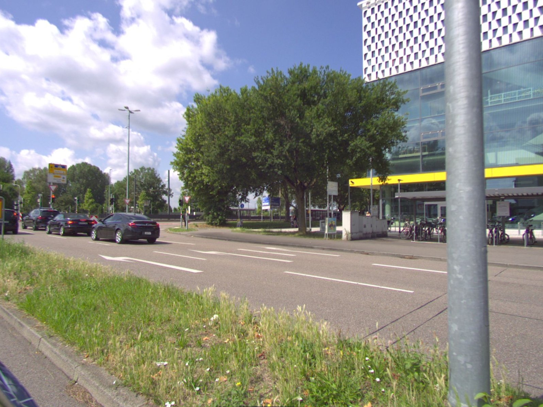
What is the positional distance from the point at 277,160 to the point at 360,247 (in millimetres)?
6836

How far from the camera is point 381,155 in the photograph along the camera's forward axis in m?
19.8

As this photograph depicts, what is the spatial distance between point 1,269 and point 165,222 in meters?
53.0

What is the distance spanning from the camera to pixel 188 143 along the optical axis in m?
40.5

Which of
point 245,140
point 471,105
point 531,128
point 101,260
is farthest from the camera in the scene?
point 531,128

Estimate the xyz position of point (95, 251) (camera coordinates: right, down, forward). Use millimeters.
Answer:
(-6387, 1696, 12190)

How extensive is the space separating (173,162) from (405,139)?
93.6ft

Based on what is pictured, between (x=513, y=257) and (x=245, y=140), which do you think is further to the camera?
(x=245, y=140)

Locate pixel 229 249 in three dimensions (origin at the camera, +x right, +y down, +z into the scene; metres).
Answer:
(-1.87, 1.97, 14.95)

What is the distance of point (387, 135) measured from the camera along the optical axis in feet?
62.1

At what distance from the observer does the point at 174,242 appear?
18.3 m

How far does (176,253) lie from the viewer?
12207 millimetres

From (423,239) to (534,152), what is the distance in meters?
14.7

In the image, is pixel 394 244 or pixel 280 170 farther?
pixel 280 170

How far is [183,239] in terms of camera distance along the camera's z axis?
841 inches

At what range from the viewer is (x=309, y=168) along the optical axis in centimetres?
2041

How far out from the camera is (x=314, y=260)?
11.4 meters

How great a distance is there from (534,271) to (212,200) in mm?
37666

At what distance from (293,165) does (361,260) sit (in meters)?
11.2

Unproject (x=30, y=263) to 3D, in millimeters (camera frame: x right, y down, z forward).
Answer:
(-5721, 1375, 7956)

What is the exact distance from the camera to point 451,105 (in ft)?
6.06

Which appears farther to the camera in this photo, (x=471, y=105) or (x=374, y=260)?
(x=374, y=260)

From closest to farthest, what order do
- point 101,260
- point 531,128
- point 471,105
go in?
point 471,105 → point 101,260 → point 531,128
